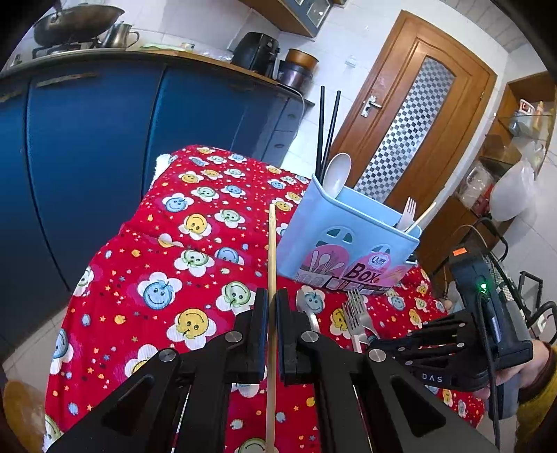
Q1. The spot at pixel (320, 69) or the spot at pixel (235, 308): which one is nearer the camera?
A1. It looks like the spot at pixel (235, 308) is nearer.

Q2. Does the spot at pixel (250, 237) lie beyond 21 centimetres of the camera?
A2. yes

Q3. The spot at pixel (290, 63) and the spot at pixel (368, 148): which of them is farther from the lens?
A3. The spot at pixel (368, 148) is more distant.

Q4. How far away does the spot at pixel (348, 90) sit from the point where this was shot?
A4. Depth: 121.2 centimetres.

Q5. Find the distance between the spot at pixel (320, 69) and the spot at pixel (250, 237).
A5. I'd say 161.1 centimetres.

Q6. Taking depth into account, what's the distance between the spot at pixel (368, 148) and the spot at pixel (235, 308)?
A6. 152.4 centimetres

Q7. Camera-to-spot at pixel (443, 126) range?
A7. Around 99.8 centimetres.

